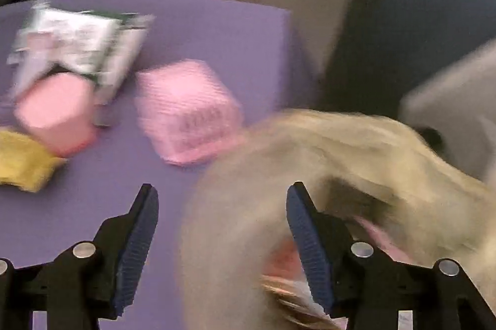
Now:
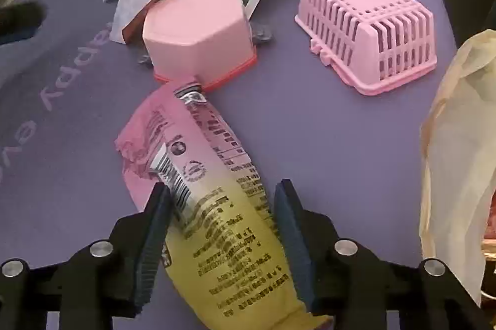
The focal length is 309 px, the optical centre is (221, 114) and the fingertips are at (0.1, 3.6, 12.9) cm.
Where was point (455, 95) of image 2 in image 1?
[238, 168]
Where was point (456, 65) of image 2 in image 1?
[242, 145]
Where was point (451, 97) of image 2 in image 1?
[231, 170]
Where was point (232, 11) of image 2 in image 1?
[77, 103]
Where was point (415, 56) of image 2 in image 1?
[216, 136]
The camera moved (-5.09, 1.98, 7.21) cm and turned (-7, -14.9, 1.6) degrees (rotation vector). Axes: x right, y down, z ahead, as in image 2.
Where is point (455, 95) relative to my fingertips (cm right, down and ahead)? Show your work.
Match in image 1: (238, 168)
Lens distortion: too large to triangulate
Estimated depth ≈ 11.2 cm
Right of the camera ≈ 10.7 cm
Down from the camera ≈ -0.9 cm
From the fingertips = (right, down, depth) − fingertips = (10.7, -0.9, 11.2) − (0.1, 3.6, 12.9) = (10.6, -4.5, -1.7) cm
Between the fingers? no
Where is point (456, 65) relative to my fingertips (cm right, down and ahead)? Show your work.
Match in image 1: (242, 145)
Lens distortion: too large to triangulate
Estimated depth ≈ 11.7 cm
Right of the camera ≈ 11.4 cm
Down from the camera ≈ -2.4 cm
From the fingertips = (right, down, depth) − fingertips = (11.4, -2.4, 11.7) − (0.1, 3.6, 12.9) = (11.3, -6.0, -1.2) cm
Between the fingers? no
